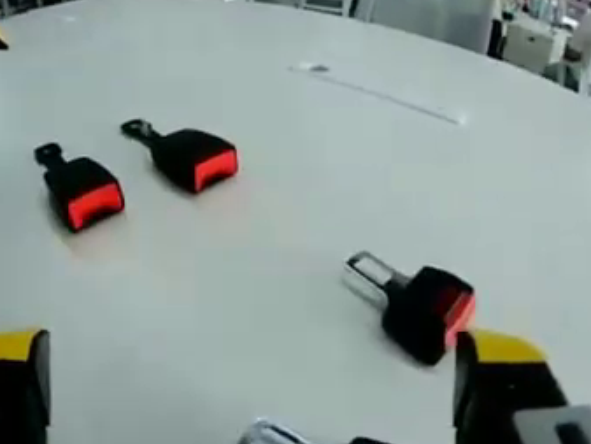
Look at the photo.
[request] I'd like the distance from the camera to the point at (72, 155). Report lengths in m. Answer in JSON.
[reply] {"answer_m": 0.313}
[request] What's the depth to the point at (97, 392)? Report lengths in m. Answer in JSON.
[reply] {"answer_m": 0.156}
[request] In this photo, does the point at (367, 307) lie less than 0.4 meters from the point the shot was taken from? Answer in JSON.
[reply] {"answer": true}
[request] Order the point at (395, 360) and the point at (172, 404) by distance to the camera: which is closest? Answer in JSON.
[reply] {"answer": "point at (172, 404)"}
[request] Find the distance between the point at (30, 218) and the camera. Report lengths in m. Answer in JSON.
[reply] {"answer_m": 0.238}
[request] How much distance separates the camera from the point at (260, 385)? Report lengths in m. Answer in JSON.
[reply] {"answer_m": 0.179}
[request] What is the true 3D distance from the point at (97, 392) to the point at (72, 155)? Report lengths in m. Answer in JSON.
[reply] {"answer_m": 0.251}
